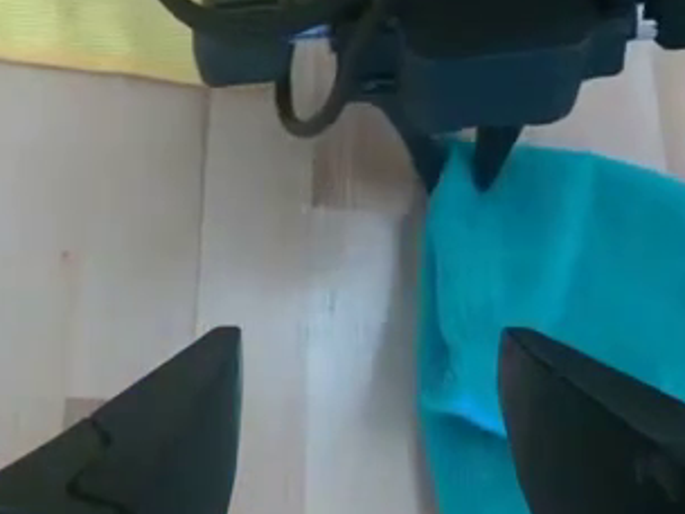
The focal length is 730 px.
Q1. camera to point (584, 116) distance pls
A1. 13.6in

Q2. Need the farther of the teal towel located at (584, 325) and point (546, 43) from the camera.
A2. The teal towel located at (584, 325)

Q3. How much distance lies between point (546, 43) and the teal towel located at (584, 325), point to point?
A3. 5.8in

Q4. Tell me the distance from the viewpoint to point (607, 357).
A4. 11.8in

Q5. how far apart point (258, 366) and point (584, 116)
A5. 7.7in

